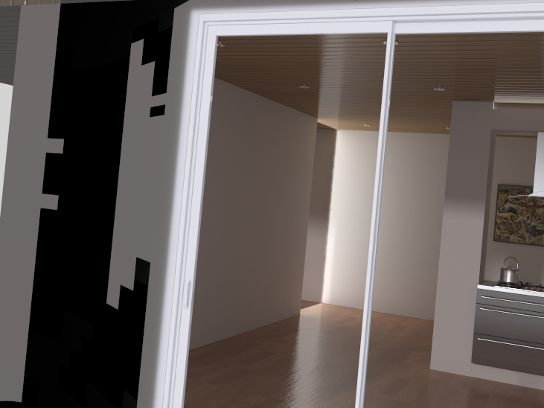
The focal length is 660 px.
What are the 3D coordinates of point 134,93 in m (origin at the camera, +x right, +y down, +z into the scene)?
(-0.83, -0.67, 4.00)

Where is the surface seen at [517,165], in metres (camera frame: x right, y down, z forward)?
(3.41, -0.53, 9.06)

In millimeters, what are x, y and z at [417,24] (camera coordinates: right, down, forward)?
(746, -919, 3327)

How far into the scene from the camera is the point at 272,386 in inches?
219

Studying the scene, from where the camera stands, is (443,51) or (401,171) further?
(401,171)

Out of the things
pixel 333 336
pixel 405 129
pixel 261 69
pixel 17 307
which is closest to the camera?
pixel 17 307

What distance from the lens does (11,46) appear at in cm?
592

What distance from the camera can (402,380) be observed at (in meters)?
6.10

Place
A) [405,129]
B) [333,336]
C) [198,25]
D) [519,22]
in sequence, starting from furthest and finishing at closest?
[405,129] → [333,336] → [198,25] → [519,22]

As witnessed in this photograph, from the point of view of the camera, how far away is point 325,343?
7377 mm

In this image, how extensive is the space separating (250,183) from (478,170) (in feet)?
8.13

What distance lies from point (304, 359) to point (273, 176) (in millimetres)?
2330

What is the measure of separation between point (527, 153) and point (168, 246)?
6664 millimetres

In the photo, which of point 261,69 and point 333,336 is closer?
point 261,69

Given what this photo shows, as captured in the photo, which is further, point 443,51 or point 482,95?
point 482,95

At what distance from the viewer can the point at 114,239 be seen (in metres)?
4.04

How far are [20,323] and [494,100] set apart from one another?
4.62 metres

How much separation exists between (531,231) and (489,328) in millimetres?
3141

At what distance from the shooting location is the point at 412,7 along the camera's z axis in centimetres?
329

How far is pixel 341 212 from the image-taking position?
10.2 m

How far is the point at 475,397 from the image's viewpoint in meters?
5.72

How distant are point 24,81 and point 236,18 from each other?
62.7 inches

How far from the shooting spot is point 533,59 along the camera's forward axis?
454cm
